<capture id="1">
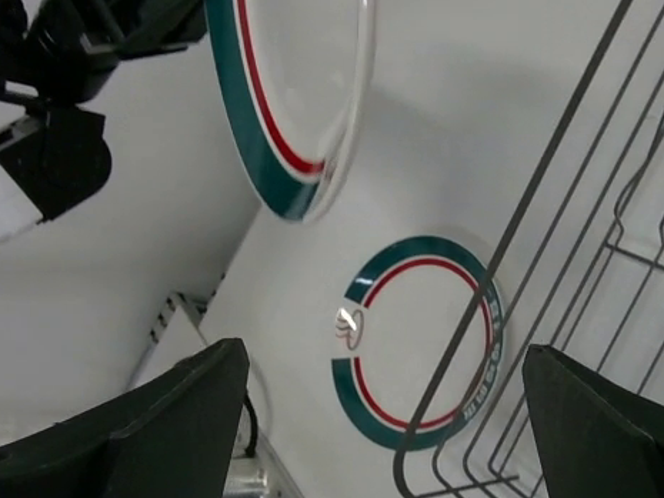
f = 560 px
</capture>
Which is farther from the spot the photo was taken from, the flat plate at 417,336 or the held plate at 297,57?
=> The flat plate
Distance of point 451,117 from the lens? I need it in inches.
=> 22.2 in
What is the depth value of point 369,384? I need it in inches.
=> 21.5 in
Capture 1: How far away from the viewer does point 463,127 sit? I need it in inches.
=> 21.6 in
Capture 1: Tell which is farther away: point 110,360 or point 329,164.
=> Point 110,360
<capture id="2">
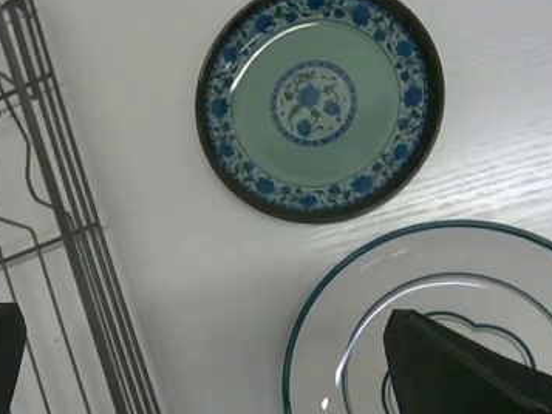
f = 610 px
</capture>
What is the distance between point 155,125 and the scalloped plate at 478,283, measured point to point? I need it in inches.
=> 8.9 in
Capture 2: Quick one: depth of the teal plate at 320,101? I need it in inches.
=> 15.3 in
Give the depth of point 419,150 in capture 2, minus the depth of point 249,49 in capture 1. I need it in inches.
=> 3.0 in
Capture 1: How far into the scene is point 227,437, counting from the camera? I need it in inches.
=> 5.3 in
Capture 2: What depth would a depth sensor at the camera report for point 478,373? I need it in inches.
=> 4.1 in
